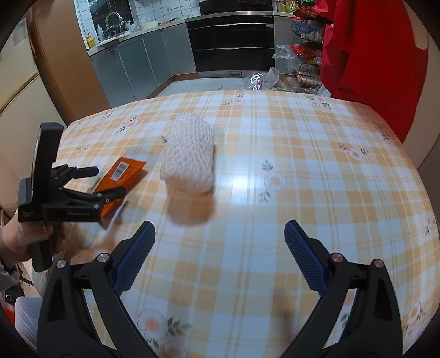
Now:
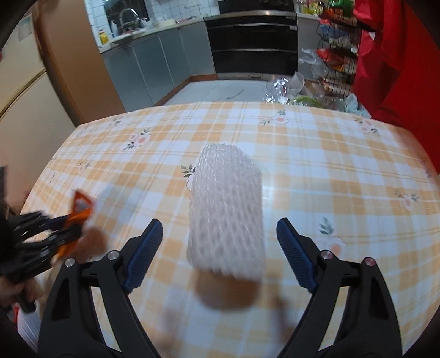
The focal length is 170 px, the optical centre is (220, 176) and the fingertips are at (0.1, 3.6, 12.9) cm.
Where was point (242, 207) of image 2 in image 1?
[196, 145]
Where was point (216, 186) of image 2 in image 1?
[180, 132]
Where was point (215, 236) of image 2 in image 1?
[177, 157]
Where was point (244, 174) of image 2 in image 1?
[200, 128]
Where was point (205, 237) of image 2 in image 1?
[170, 159]
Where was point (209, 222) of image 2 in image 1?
[174, 151]
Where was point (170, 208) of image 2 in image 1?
[153, 162]
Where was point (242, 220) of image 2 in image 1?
[195, 151]
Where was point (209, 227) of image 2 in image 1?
[174, 153]
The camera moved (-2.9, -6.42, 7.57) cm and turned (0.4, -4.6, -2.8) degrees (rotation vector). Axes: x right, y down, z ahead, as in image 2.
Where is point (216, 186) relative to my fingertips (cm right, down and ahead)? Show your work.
In image 1: (180, 132)
Lens distortion: small
Corrected for the turn = (180, 132) rotated by (-0.4, 4.6, 2.8) degrees = (196, 132)
Parallax in y = 132 - 186 = -54 px
Pixels from centre = 132 - 176 = -44 px
Depth = (focal length * move down - pixels from centre * move ahead) / parallax = (170 * (-6.42) - (-44) * 7.57) / (-54) = (-1091.4 - (-333.08)) / (-54) = -758.32 / (-54) = 14.0 cm
Right of the camera = (x - centre x) * depth / focal length = (216 - 220) * 14.0 / 170 = -0.3 cm
Down from the camera = (y - centre y) * depth / focal length = (186 - 176) * 14.0 / 170 = 0.8 cm
Offset = (right, down, depth) - fingertips = (-0.3, 0.8, 14.0) - (0.1, 3.6, 12.9) = (-0.4, -2.8, 1.1) cm
Between the fingers? no
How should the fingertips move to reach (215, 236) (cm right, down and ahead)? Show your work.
In image 1: (177, 157)
Lens distortion: small
Corrected for the turn = (177, 157) rotated by (-0.4, 4.6, 2.8) degrees = (192, 157)
Parallax in y = 157 - 236 = -79 px
Pixels from centre = 157 - 176 = -19 px
Depth = (focal length * move down - pixels from centre * move ahead) / parallax = (170 * (-6.42) - (-19) * 7.57) / (-79) = (-1091.4 - (-143.83)) / (-79) = -947.57 / (-79) = 12.0 cm
Right of the camera: about -0.4 cm
Down from the camera: about 4.4 cm
Offset = (right, down, depth) - fingertips = (-0.4, 4.4, 12.0) - (0.1, 3.6, 12.9) = (-0.5, 0.8, -0.9) cm
Between the fingers? yes
